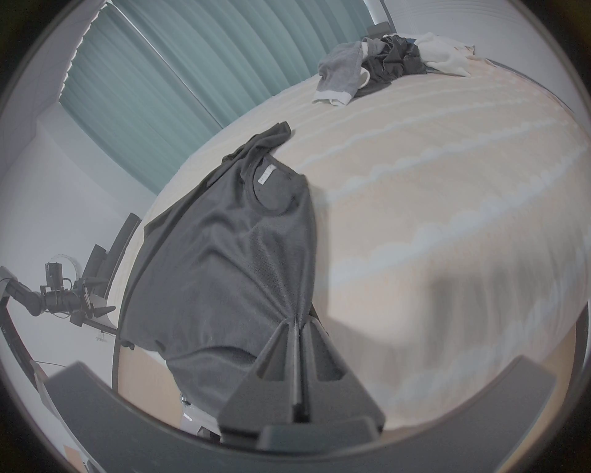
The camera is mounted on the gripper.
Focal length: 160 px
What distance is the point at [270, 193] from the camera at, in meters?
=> 0.178 m
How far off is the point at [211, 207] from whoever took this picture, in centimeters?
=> 23.1 cm
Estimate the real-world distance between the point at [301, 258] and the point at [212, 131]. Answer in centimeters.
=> 191.9 cm
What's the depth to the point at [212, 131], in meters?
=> 1.388 m
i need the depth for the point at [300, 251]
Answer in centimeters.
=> 11.7 cm
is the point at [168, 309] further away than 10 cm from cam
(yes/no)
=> Yes
